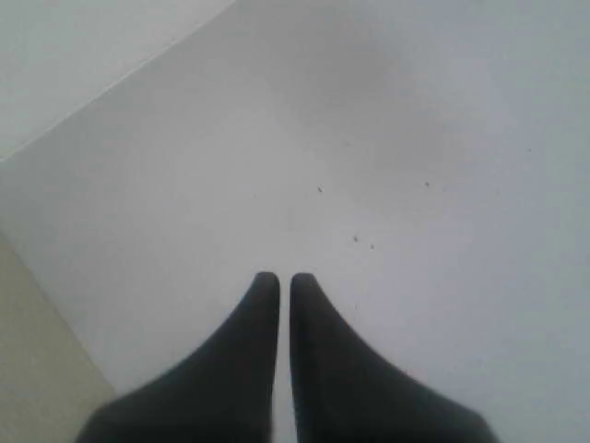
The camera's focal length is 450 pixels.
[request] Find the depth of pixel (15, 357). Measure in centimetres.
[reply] 51.9 cm.
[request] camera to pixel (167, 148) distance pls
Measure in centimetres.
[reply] 62.9 cm.
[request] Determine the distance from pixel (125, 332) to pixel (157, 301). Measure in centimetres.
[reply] 6.0 cm.
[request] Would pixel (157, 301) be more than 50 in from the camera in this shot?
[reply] No.
